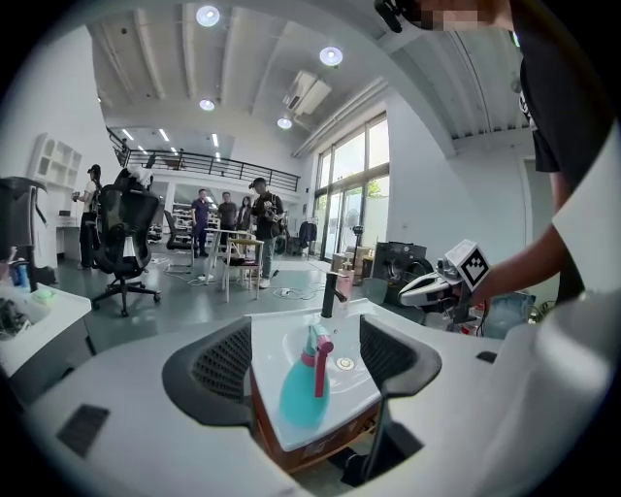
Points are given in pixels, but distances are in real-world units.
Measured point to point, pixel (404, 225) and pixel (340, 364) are 2.95 meters apart.
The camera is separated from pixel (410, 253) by 1.74 meters.
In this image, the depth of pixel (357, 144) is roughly 4.19 meters.
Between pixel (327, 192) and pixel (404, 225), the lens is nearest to pixel (404, 225).
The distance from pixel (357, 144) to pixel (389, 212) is 2.98 meters.
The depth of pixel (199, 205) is 3.04 meters.
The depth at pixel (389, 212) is 2.87 meters.
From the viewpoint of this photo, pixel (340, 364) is 0.32 meters away.
